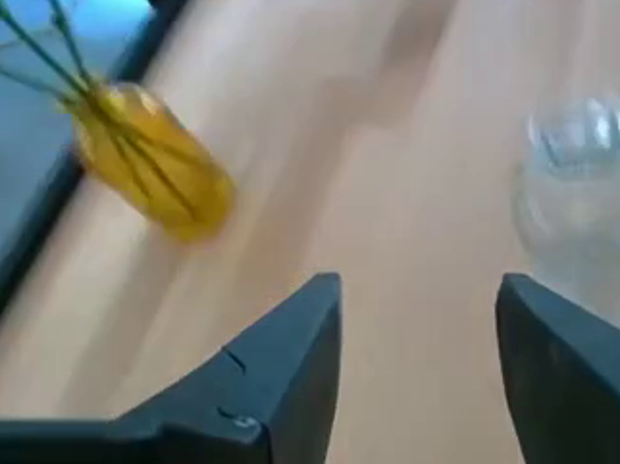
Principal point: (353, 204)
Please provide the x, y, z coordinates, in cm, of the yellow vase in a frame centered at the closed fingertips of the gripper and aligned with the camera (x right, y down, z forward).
[-14.2, -5.3, 27.9]

